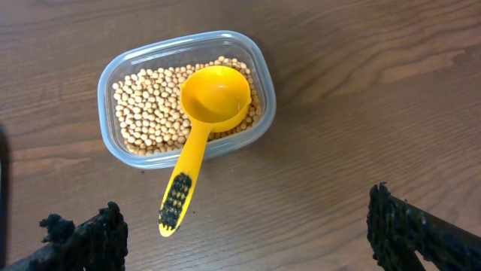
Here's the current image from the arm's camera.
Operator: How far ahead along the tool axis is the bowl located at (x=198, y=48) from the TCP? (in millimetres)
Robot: 188 millimetres
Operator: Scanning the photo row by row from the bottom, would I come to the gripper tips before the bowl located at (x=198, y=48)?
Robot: yes
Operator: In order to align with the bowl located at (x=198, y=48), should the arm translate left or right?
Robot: left
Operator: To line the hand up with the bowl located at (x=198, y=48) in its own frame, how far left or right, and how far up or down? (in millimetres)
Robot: left by 42 millimetres, then up by 48 millimetres
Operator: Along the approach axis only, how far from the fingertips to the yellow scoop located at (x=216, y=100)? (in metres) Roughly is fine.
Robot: 0.16 metres
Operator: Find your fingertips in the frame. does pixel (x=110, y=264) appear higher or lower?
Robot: lower
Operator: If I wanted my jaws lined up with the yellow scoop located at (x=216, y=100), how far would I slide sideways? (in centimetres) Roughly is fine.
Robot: left by 2 centimetres
